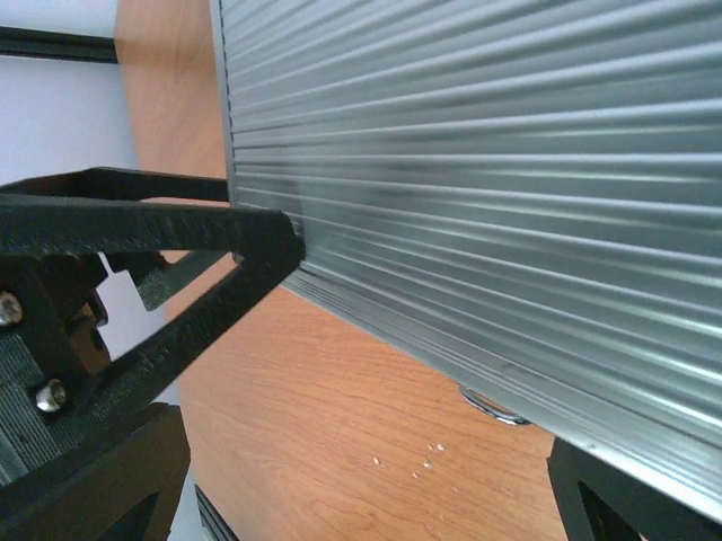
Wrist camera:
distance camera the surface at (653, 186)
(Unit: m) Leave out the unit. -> 0.054
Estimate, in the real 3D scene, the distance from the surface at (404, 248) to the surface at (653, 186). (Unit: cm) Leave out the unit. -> 4.6
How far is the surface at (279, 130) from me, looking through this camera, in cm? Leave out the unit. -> 12.1
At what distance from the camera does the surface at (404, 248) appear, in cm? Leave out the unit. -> 9.1
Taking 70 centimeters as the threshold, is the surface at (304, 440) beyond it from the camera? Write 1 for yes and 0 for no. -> 0
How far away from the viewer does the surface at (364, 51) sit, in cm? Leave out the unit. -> 9.2
